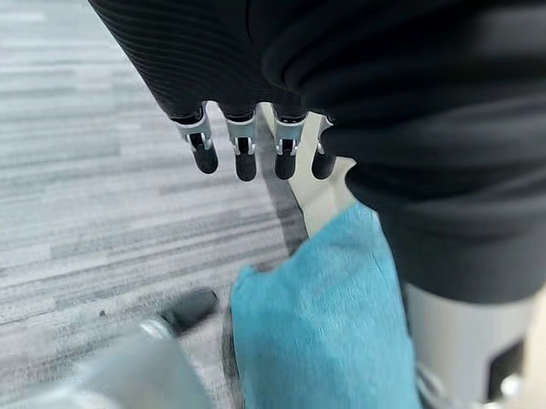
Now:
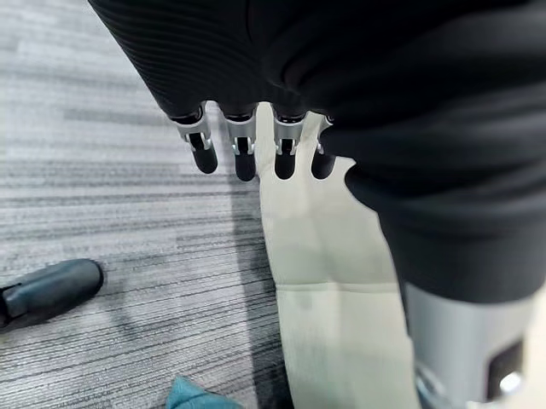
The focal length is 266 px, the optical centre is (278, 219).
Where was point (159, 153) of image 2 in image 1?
[226, 204]
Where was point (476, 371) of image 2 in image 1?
on the gripper
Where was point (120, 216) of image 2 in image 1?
[208, 256]
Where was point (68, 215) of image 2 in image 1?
[174, 261]
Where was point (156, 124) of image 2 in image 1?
[220, 183]
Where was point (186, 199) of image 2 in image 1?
[251, 235]
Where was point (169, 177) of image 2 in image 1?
[236, 221]
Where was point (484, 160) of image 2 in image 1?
on the gripper
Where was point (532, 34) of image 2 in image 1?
on the gripper
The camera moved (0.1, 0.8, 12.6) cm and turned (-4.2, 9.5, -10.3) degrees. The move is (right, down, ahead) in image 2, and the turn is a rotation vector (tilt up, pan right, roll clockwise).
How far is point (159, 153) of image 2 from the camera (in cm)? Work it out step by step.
Same point in image 1: (226, 204)
Lens distortion: small
With the camera's turn undone = (226, 204) rotated by (4.2, -9.5, 10.3) degrees = (183, 169)
Disparity in x = 183 − 159 = 24 px
Pixels from centre = 183 − 278 = -95 px
Depth = (focal length × move right − pixels from centre × move ahead) ÷ disparity = (266 × 0.1 − (-95) × 12.6) ÷ 24 = (26.6 − (-1197)) ÷ 24 = 1223.6 ÷ 24 = 51.0 cm
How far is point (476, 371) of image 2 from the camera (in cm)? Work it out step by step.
Same point in image 1: it moves with the camera, so can't triangulate
Estimated depth ≈ 6.1 cm
